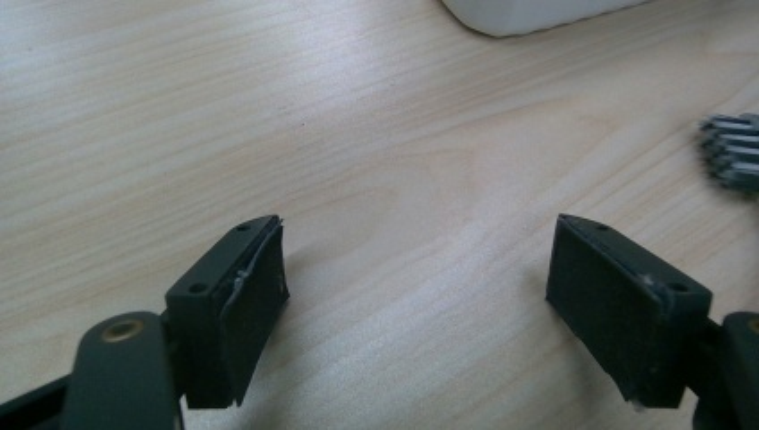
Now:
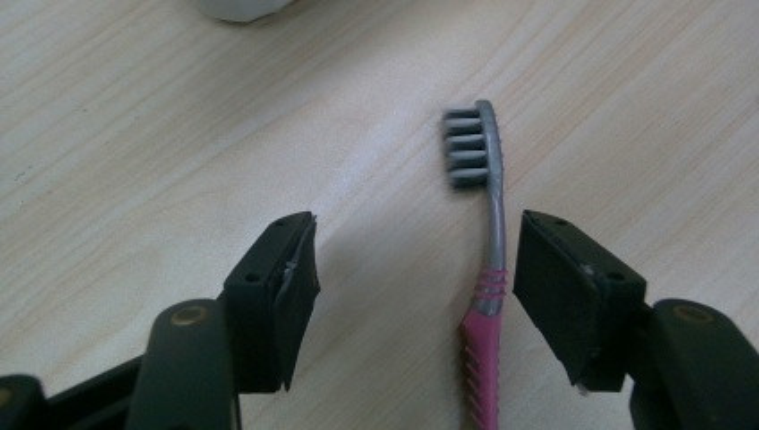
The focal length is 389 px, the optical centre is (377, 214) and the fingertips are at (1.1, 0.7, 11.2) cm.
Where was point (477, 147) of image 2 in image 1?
[758, 148]
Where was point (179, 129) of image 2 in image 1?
[430, 99]
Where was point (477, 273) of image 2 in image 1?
out of view
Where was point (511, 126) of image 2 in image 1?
out of view
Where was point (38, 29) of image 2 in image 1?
[325, 21]
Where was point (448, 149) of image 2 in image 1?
[719, 149]
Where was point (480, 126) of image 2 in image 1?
[754, 131]
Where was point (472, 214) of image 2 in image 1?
[745, 222]
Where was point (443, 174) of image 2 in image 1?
[704, 177]
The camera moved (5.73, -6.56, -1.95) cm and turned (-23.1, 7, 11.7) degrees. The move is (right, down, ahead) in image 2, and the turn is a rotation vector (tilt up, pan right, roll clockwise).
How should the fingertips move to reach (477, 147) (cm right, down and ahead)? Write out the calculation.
Match in image 1: (758, 148)
Lens distortion: small
Corrected for the turn = (758, 148) rotated by (23.1, -7, -11.7) degrees = (700, -101)
Disparity in y = -101 - 147 = -248 px
Pixels from centre = -101 - 214 = -315 px
Depth = (focal length * move down - pixels from centre * move ahead) / disparity = (389 * (-6.56) - (-315) * (-1.95)) / (-248) = (-2551.84 - 614.25) / (-248) = -3166.09 / (-248) = 12.8 cm
Right of the camera = (x - centre x) * depth / focal length = (477 - 377) * 12.8 / 389 = 3.3 cm
Down from the camera = (y - centre y) * depth / focal length = (147 - 214) * 12.8 / 389 = -2.2 cm
Offset = (right, down, depth) - fingertips = (3.3, -2.2, 12.8) - (1.1, 0.7, 11.2) = (2.2, -2.9, 1.6) cm
If I closed now, would that point be between the fingertips? no
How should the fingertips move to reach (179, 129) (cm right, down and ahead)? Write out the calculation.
Match in image 1: (430, 99)
Lens distortion: small
Corrected for the turn = (430, 99) rotated by (23.1, -7, -11.7) degrees = (340, -111)
Disparity in y = -111 - 129 = -240 px
Pixels from centre = -111 - 214 = -325 px
Depth = (focal length * move down - pixels from centre * move ahead) / disparity = (389 * (-6.56) - (-325) * (-1.95)) / (-240) = (-2551.84 - 633.75) / (-240) = -3185.59 / (-240) = 13.3 cm
Right of the camera = (x - centre x) * depth / focal length = (179 - 377) * 13.3 / 389 = -6.8 cm
Down from the camera = (y - centre y) * depth / focal length = (129 - 214) * 13.3 / 389 = -2.9 cm
Offset = (right, down, depth) - fingertips = (-6.8, -2.9, 13.3) - (1.1, 0.7, 11.2) = (-7.9, -3.6, 2.1) cm
If I closed now, would that point be between the fingertips? no
